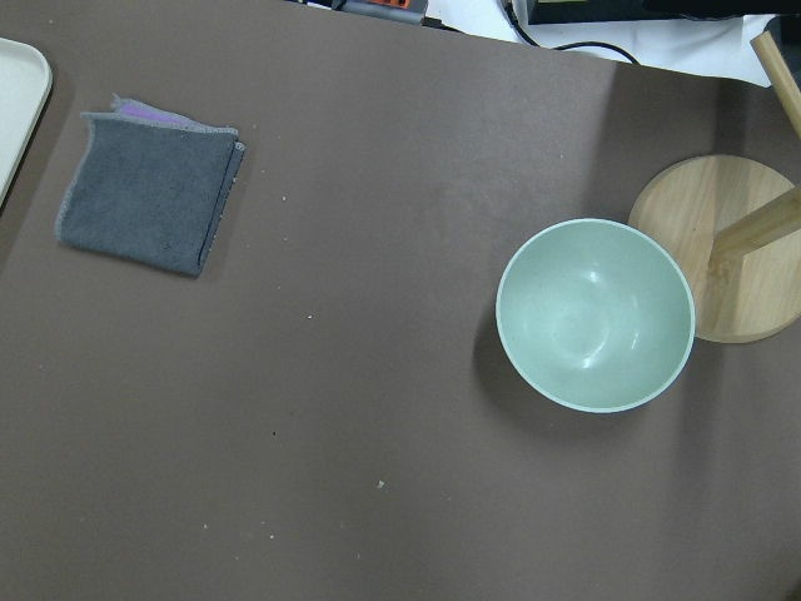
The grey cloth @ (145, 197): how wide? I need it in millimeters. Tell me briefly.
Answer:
Something like 126 mm.
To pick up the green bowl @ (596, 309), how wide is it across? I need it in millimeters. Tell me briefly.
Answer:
133 mm wide.
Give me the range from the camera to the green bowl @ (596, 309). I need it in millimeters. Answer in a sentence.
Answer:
The depth is 435 mm.
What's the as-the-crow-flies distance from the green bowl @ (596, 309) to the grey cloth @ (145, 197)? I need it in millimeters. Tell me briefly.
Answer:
Somewhere around 367 mm.
